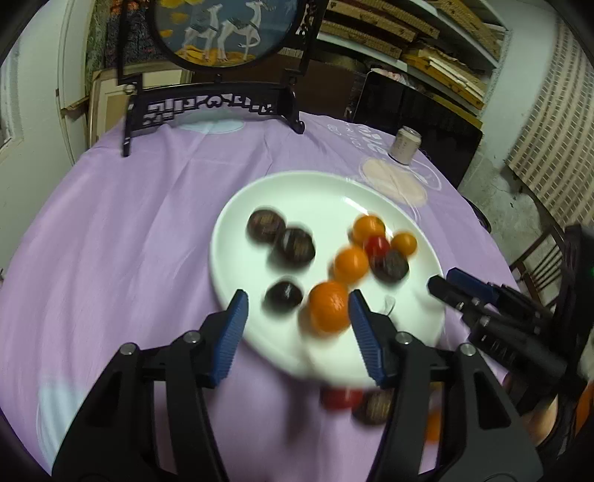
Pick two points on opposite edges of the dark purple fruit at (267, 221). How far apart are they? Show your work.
Actual size ≈ 3.6 cm
Opposite edges: (253, 238), (276, 212)
Apparent size = √((276 - 253)² + (238 - 212)²) = 35 px
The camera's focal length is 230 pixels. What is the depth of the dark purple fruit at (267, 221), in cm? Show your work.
Distance from the camera = focal length × actual size / apparent size = 230 × 3.6 / 35 = 23.7 cm
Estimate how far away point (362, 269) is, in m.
0.21
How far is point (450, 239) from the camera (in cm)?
34.2
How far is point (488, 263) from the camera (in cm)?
32.5
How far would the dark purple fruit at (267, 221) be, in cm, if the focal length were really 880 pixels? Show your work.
Distance from the camera = focal length × actual size / apparent size = 880 × 3.6 / 35 = 90.5 cm
